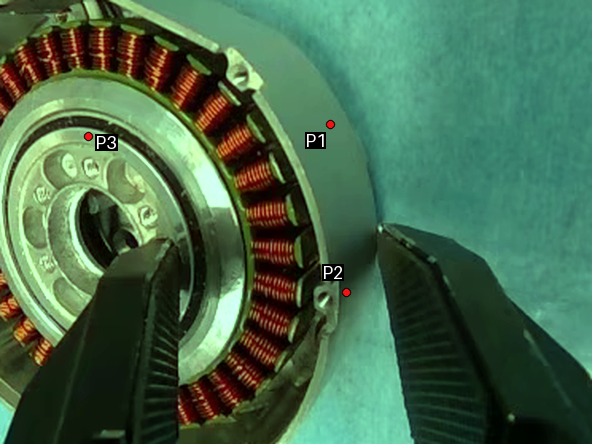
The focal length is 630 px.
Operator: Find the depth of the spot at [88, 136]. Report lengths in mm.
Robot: 112
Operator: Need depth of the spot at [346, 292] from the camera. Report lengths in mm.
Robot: 112
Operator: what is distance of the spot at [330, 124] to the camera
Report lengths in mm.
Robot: 111
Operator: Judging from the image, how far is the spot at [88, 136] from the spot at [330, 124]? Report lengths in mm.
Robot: 44
